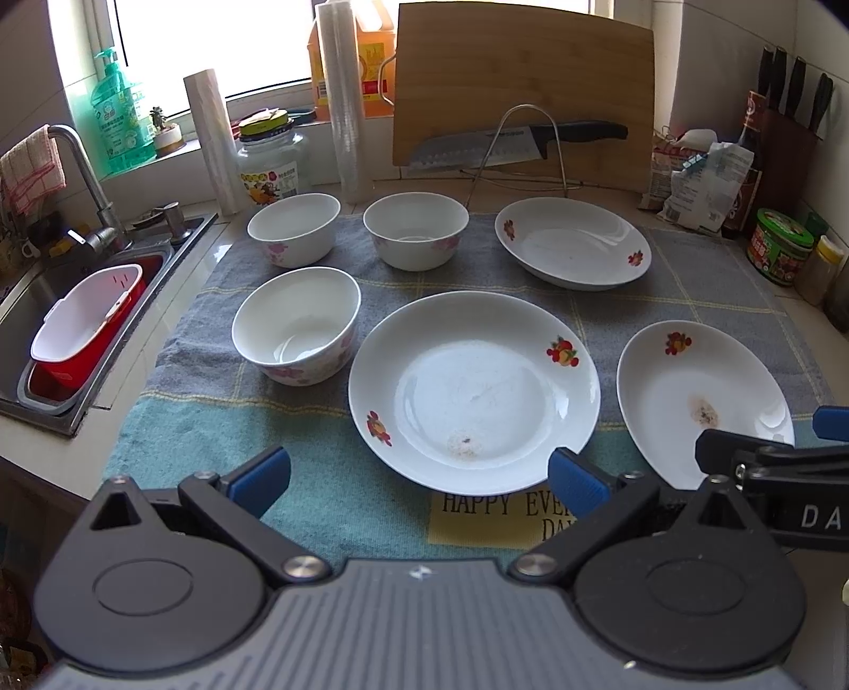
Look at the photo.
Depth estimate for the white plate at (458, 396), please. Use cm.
29.8 cm
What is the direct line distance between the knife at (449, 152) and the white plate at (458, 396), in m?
0.338 m
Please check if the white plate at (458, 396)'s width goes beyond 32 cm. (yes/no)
no
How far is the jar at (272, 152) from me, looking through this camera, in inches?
18.2 in
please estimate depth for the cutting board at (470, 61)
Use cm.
40.6 cm
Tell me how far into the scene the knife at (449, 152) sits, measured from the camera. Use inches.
18.3 in
